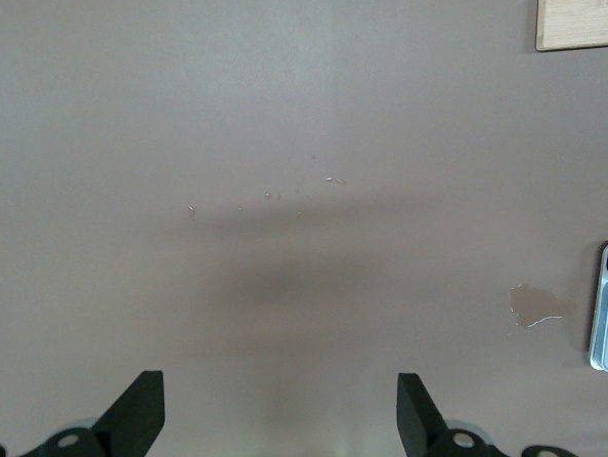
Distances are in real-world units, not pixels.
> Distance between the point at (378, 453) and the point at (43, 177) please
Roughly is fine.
64 centimeters
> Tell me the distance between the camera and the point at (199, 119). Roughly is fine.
50 centimeters
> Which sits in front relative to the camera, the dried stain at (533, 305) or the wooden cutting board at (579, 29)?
The wooden cutting board
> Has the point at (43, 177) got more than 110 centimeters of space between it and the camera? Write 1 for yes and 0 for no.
0
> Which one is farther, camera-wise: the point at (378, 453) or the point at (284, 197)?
The point at (378, 453)
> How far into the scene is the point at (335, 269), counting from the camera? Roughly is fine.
56 centimeters
